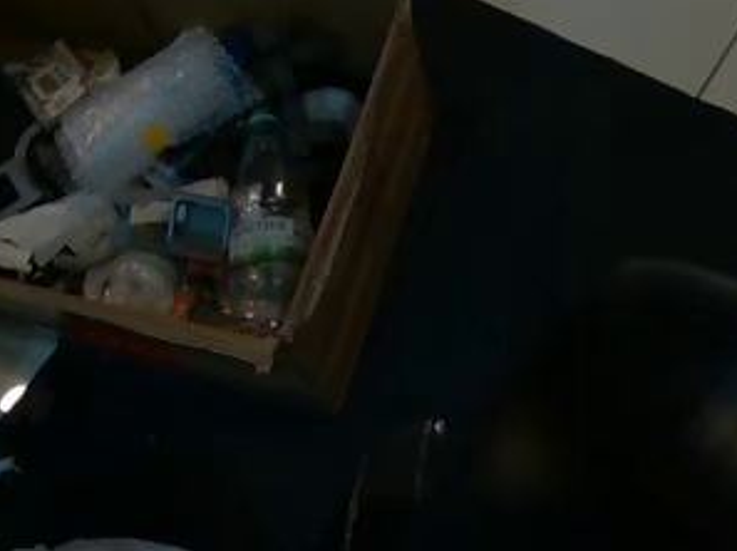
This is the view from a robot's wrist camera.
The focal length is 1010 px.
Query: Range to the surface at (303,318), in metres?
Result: 0.565 metres
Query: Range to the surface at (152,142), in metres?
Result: 0.682 metres
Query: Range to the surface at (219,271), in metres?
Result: 0.668 metres
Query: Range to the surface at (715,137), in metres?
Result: 0.716 metres
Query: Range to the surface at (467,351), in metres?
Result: 0.684 metres
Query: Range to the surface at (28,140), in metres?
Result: 0.713 metres
